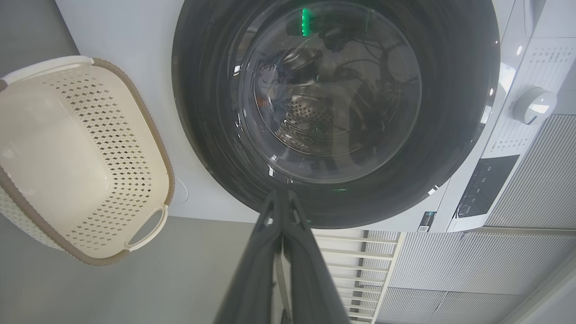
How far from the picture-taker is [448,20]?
24.9cm

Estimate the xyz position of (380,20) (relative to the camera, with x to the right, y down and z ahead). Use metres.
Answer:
(0.126, -0.184, 0.292)

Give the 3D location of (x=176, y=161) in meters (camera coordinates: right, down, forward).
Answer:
(-0.232, 0.010, 0.463)

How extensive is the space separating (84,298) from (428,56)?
2.342 feet

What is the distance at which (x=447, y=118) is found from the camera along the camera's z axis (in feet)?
0.989

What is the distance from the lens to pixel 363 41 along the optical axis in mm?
317

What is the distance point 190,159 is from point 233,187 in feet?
0.409

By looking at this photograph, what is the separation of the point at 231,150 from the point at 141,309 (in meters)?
0.498

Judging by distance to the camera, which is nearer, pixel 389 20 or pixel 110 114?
pixel 389 20

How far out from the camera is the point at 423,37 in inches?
10.82

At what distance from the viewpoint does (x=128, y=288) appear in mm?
502

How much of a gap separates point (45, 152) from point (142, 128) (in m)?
0.161

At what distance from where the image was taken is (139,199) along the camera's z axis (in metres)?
0.453

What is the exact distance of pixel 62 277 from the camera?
369 millimetres

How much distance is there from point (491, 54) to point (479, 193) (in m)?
0.283

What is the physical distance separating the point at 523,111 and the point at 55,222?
0.781 metres

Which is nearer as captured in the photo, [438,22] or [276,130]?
[438,22]

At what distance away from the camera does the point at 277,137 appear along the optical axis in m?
0.428

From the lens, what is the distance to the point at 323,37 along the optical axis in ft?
1.067

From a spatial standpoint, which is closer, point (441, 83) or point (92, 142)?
point (441, 83)

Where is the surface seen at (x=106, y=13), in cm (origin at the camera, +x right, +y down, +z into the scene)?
(-28.4, -22.7, 33.3)
